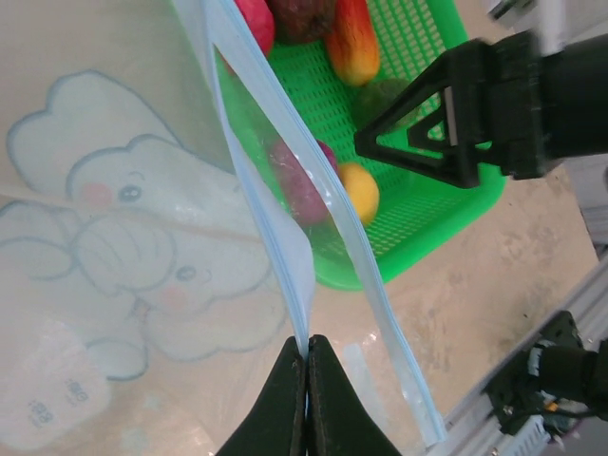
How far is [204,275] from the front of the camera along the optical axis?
30.8 cm

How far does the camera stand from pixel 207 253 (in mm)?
306

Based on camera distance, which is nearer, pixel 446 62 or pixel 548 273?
pixel 446 62

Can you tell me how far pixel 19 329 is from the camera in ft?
0.82

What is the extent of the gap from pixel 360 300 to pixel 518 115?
246 mm

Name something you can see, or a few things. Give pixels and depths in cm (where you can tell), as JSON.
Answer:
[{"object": "green mesh basket", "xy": [418, 223]}, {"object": "zipper", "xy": [254, 200]}, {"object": "zip-top bag", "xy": [142, 237], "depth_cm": 29.3}, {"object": "table", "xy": [465, 304], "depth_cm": 44.3}]

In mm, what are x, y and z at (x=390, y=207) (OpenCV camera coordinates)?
(96, -19, 392)

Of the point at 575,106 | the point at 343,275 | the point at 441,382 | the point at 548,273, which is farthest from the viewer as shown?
the point at 548,273

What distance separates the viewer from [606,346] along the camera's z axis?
410 mm

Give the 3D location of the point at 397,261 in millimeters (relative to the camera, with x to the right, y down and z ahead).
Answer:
(74, 27, 280)

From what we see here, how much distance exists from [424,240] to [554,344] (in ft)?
1.07

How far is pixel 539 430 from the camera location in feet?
1.55

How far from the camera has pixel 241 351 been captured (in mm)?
321

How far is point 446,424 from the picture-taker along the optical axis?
0.41 m

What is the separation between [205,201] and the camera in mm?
299

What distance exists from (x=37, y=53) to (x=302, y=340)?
31.6 centimetres

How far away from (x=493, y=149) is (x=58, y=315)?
0.30 meters

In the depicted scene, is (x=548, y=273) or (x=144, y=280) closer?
(x=144, y=280)
